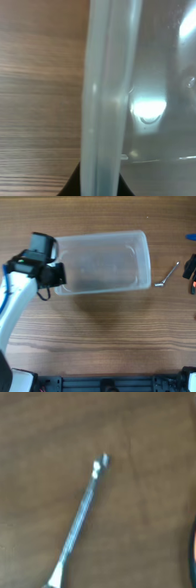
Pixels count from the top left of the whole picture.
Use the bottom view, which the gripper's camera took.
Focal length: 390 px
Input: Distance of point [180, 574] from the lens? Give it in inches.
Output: 11.6 inches.
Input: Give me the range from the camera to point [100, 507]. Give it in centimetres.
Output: 31.6 centimetres.
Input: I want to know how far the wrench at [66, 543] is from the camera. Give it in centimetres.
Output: 31.0 centimetres.
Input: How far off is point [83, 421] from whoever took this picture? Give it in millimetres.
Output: 336 millimetres.
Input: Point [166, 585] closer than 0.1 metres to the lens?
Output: No.
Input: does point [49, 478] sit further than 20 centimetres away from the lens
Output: Yes.
